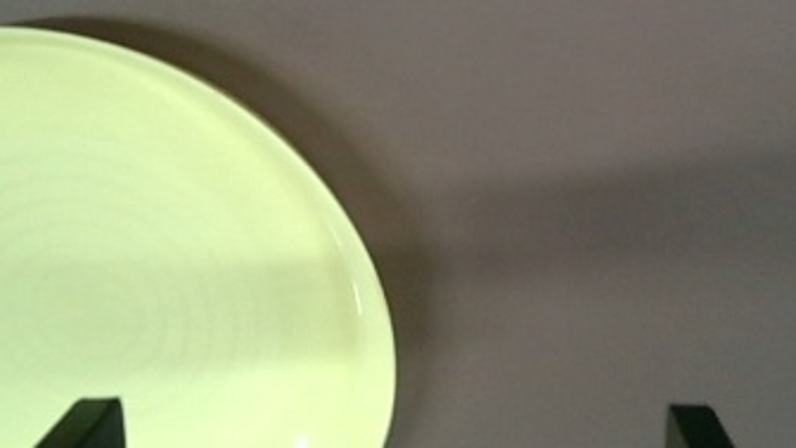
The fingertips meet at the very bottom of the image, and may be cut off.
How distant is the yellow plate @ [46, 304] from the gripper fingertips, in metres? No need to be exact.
0.15 m away.
